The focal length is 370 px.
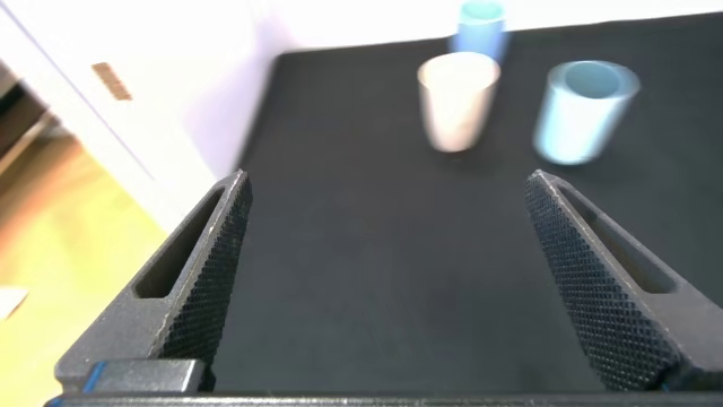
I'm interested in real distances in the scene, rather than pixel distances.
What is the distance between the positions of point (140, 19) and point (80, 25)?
0.08 m

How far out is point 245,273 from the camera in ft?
1.36

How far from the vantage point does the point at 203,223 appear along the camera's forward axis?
0.11 m

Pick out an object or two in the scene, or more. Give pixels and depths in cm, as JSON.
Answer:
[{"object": "teal cup", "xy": [582, 111], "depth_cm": 37.3}, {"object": "blue cup", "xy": [480, 26], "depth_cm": 47.9}, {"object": "beige cup", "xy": [458, 100], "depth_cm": 40.7}]

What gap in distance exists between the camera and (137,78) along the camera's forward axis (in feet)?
1.19

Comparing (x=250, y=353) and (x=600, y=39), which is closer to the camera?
(x=250, y=353)

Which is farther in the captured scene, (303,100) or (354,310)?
(303,100)

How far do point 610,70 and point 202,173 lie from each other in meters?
0.49

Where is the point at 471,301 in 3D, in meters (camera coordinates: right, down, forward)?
(0.114, 0.096, 0.353)

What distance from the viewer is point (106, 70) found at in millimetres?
328

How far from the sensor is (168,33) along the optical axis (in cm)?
41.3

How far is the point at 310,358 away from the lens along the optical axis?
344 millimetres

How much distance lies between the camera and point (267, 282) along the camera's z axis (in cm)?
40.3

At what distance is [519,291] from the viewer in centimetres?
35.2

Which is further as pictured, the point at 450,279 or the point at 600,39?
the point at 600,39

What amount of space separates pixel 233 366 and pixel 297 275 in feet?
0.36

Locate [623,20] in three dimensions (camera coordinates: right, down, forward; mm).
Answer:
(456, -308, 614)

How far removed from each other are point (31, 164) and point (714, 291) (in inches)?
102.25
